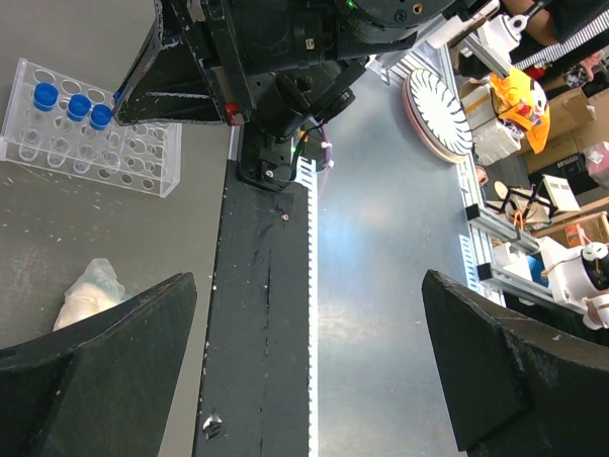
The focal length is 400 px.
what depth is the spot at pixel 421,384 at
A. 51.3cm
B. 89.3cm
C. 29.5cm
D. 155.4cm
A.
Range to the spot at pixel 515,410?
A. 5.1cm
B. 8.2cm
B.
Verify: the spot at pixel 211,16 has smaller depth from the camera than the spot at pixel 254,351.
A. No
B. Yes
B.
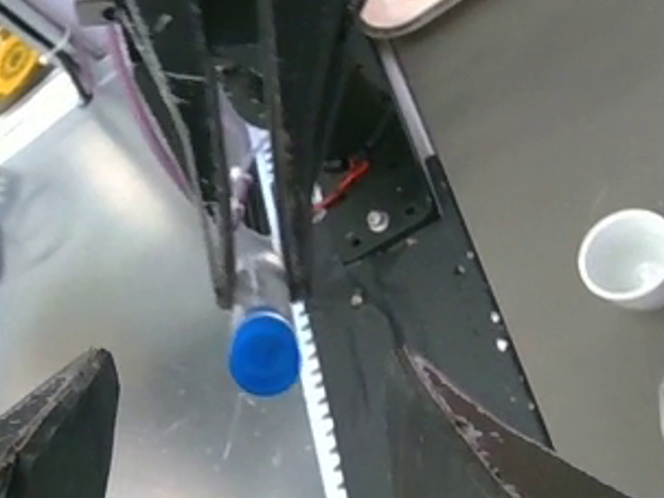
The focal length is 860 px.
what depth is the spot at pixel 441,119 at
A. 28.8cm
B. 56.7cm
C. 111.7cm
B.
Range to the spot at pixel 483,308?
A. 48.7cm
B. 105.1cm
A.
Verify: the spot at pixel 224,279 has smaller depth from the camera than the spot at pixel 575,268.
A. No
B. Yes
B.
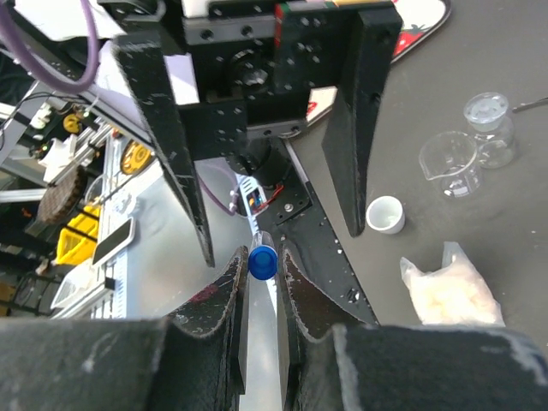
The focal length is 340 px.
what depth is the spot at pixel 347,263 at
A. 45.7cm
B. 100.4cm
A.
Range to the spot at pixel 174,179?
A. 11.0cm
B. 47.5cm
C. 18.0cm
D. 29.2cm
C.
Verify: the spot at pixel 522,50 has smaller depth from the camera than the spot at pixel 89,300.
A. No
B. Yes
B.
